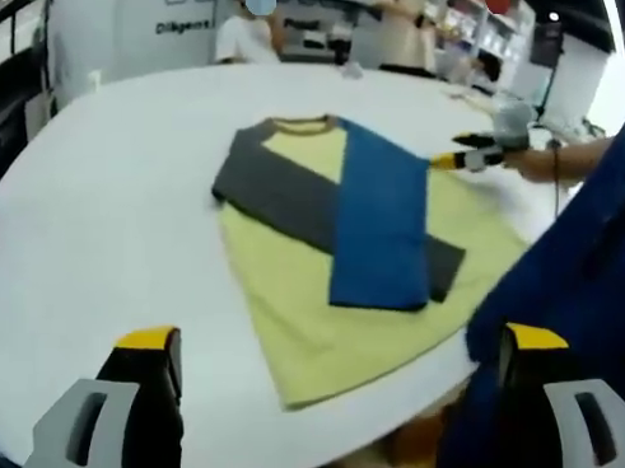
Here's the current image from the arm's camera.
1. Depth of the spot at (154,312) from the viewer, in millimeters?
About 193 mm from the camera.
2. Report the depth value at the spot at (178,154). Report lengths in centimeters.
The depth is 37.0 cm.
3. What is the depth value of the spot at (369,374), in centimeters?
About 17.7 cm.
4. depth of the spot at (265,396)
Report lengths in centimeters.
That's 16.1 cm.
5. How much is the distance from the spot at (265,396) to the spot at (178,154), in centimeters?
Roughly 35.6 cm.
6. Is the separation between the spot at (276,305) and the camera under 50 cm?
Yep.
